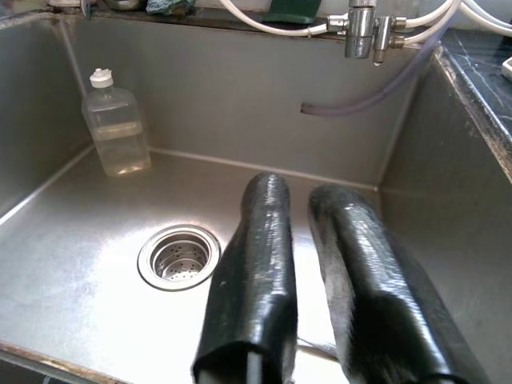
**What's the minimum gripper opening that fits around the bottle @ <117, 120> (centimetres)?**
7.8 centimetres.

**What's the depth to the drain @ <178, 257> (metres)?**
0.432 metres.

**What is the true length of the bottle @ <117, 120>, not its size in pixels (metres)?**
0.166 metres.

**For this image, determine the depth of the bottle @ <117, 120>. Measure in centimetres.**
47.4 centimetres.

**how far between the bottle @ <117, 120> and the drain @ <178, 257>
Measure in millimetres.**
221 millimetres.

